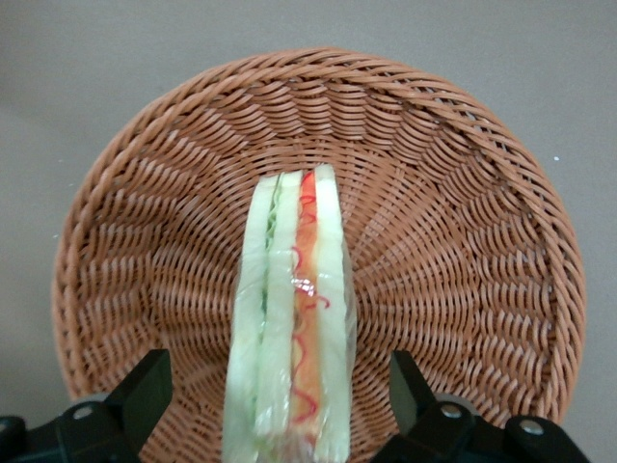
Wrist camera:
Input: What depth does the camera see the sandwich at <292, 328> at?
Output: 155 millimeters
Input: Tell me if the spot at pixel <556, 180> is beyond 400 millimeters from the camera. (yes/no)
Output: No
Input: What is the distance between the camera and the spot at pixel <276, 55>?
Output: 189 millimeters
